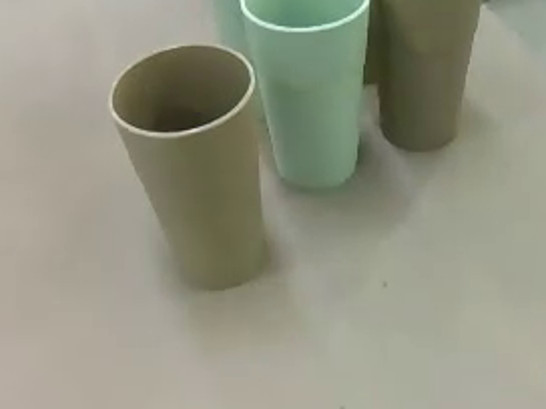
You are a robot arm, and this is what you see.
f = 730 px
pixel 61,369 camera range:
48.3 centimeters.
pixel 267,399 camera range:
45.1 centimeters.
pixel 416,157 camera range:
58.5 centimeters.
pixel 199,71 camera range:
46.2 centimeters.
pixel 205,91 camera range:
47.1 centimeters.
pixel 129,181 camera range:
60.0 centimeters.
